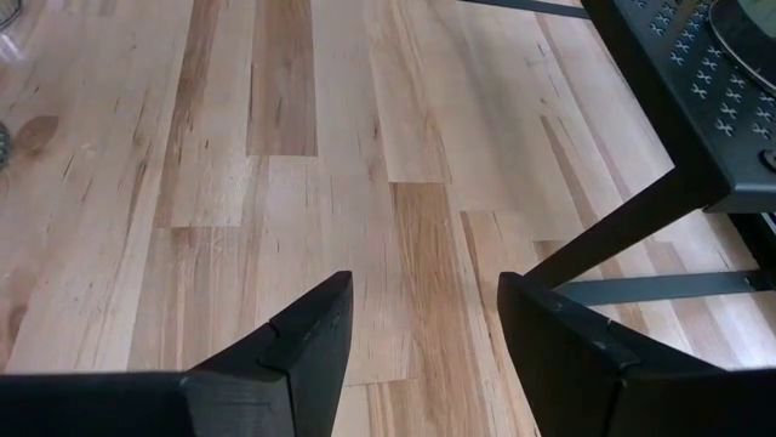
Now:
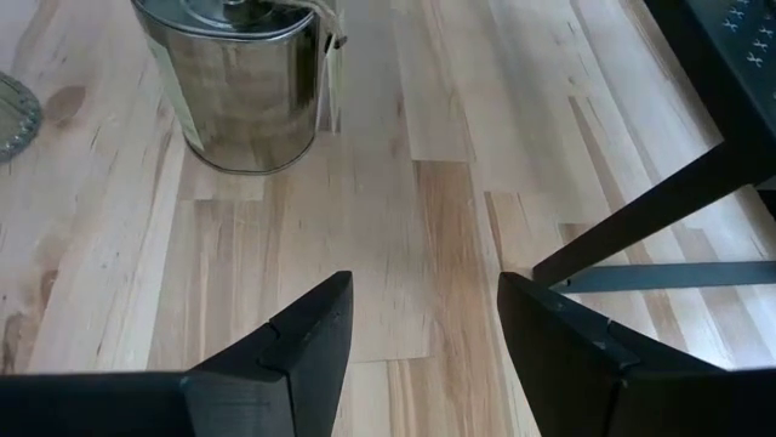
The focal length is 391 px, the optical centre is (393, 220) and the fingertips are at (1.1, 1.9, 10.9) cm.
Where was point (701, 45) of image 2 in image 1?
[650, 77]
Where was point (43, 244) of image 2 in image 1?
[12, 278]
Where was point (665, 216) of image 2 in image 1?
[637, 231]
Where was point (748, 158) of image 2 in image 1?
[703, 179]
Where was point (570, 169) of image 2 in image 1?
[543, 187]
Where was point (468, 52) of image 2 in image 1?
[442, 75]
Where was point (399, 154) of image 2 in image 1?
[376, 177]
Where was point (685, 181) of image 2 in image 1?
[651, 199]
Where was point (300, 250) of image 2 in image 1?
[277, 275]
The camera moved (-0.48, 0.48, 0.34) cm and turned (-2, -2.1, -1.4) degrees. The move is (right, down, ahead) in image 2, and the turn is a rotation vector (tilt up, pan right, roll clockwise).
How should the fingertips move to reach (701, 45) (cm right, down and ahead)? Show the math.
Same point in image 1: (650, 77)
Lens distortion: small
With the camera's turn undone = (650, 77) rotated by (2, 2.1, 1.4) degrees = (678, 64)
Parallax in x = 678 - 701 = -23 px
Pixels from centre = 678 - 393 = 285 px
Depth = (focal length * move right - pixels from centre * move ahead) / parallax = (391 * (-0.48) - 285 * 0.34) / (-23) = (-187.68 - 96.9) / (-23) = -284.58 / (-23) = 12.4 cm
Right of the camera = (x - centre x) * depth / focal length = (701 - 393) * 12.4 / 391 = 9.8 cm
Down from the camera = (y - centre y) * depth / focal length = (45 - 220) * 12.4 / 391 = -5.5 cm
Offset = (right, down, depth) - fingertips = (9.8, -5.5, 12.4) - (1.1, 1.9, 10.9) = (8.7, -7.4, 1.5) cm
Between the fingers? no
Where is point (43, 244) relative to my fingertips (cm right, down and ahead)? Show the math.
Same point in image 1: (12, 278)
Lens distortion: small
With the camera's turn undone = (12, 278) rotated by (2, 2.1, 1.4) degrees = (39, 254)
Parallax in y = 254 - 244 = 10 px
Pixels from centre = 254 - 220 = 34 px
Depth = (focal length * move down - pixels from centre * move ahead) / parallax = (391 * 0.48 - 34 * 0.34) / 10 = (187.68 - 11.56) / 10 = 176.12 / 10 = 17.6 cm
Right of the camera: about -16.0 cm
Down from the camera: about 1.1 cm
Offset = (right, down, depth) - fingertips = (-16.0, 1.1, 17.6) - (1.1, 1.9, 10.9) = (-17.1, -0.8, 6.7) cm
Between the fingers? no
